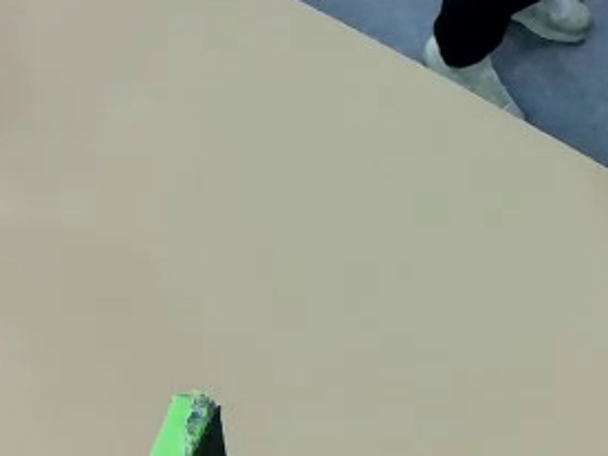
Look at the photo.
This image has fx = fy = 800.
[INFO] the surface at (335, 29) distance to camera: 819 mm
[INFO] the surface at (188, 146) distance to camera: 792 mm
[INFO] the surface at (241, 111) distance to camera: 800 mm
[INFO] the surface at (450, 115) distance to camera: 782 mm
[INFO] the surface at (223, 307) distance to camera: 743 mm
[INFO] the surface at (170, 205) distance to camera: 775 mm
